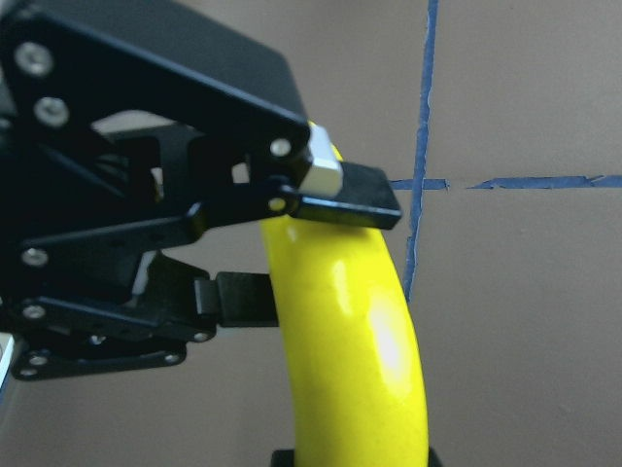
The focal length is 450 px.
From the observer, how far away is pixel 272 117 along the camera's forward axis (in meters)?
0.097

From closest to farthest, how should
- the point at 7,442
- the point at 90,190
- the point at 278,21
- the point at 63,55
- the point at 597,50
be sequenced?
1. the point at 63,55
2. the point at 90,190
3. the point at 597,50
4. the point at 7,442
5. the point at 278,21

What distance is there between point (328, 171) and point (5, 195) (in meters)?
0.075

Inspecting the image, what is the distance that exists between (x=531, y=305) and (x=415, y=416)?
23.6cm

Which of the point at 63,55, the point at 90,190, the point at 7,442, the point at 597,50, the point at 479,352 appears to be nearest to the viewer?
the point at 63,55

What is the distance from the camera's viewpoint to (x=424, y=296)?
344mm

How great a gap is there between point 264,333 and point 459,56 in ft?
1.009

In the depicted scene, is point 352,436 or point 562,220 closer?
point 352,436

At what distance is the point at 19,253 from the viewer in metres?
0.106

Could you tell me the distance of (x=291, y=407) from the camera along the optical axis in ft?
1.139

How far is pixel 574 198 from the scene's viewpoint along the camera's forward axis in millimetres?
333

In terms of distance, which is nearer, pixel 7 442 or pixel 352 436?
pixel 352 436

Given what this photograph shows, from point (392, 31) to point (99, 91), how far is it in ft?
1.418

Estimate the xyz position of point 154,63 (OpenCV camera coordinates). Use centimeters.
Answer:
(-2.9, -3.1, 8.4)

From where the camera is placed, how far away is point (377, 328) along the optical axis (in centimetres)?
12.0

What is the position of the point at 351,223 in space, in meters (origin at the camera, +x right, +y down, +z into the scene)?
(0.011, -0.002, 0.129)

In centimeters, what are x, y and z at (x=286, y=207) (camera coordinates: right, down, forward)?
(-0.7, -0.6, 11.8)

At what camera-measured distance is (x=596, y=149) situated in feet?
1.123

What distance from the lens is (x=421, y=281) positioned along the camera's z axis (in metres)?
0.350

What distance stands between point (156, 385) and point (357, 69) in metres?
0.356

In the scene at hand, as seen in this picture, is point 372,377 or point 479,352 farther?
point 479,352

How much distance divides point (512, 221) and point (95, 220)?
31.2cm

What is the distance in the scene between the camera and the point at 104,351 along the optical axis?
0.142 m
